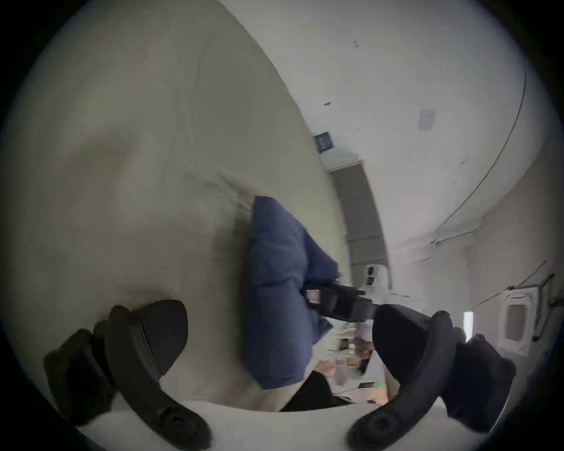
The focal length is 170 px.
> how far away is the spot at pixel [418, 163] from the spot at pixel [387, 136]
(in mm)
630 millimetres
> how far away is the spot at pixel [265, 167] from the spot at pixel [409, 216]
(in mm)
2137 millimetres
> how far away is the spot at pixel [150, 139] from the spot at pixel [356, 105]
(in mm)
1194 millimetres
